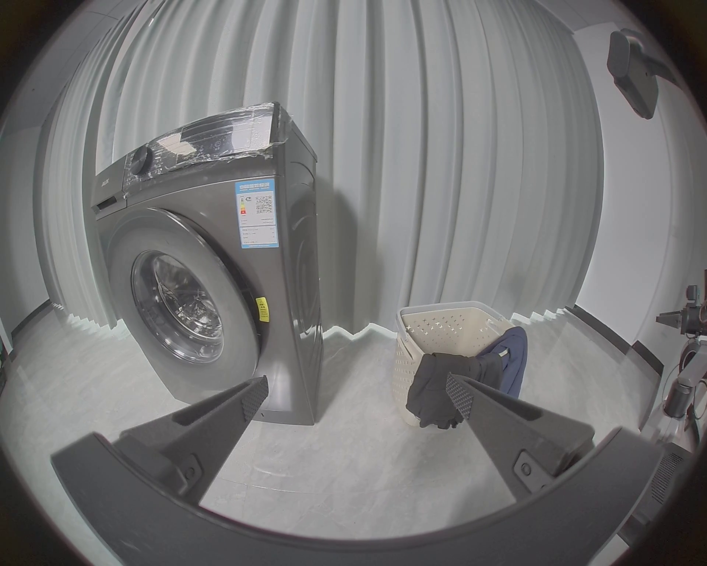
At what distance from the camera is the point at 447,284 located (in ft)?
3.324

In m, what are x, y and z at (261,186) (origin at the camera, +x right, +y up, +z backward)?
(-0.141, 0.149, -0.262)

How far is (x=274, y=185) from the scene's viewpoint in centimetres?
26.4

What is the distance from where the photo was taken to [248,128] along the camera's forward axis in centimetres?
21.9

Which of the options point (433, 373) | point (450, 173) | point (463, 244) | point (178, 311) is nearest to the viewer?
point (433, 373)

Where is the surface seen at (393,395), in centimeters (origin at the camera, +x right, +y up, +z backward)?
(15.8, -44.4, -68.1)

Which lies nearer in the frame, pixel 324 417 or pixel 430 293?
pixel 324 417

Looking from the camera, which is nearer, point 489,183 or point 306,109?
point 306,109

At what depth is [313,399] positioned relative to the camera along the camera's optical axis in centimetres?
54.1

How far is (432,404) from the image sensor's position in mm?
409

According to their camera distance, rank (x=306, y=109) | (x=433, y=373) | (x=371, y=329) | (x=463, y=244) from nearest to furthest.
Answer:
(x=433, y=373) → (x=306, y=109) → (x=463, y=244) → (x=371, y=329)

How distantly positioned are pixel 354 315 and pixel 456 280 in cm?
59.1

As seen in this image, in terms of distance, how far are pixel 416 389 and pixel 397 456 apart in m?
0.286

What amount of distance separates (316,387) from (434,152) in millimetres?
1092

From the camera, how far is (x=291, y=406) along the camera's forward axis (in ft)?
1.607

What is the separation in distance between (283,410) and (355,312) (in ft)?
1.853

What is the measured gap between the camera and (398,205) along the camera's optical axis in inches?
31.72

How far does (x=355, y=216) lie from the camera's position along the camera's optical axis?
2.553 ft

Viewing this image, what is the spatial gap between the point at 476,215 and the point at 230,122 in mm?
1011

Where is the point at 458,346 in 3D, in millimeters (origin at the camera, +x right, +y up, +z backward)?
(452, -274, -733)

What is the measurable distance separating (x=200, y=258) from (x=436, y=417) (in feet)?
2.100

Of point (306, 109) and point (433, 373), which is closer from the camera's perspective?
point (433, 373)

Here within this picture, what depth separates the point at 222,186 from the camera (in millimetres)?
255
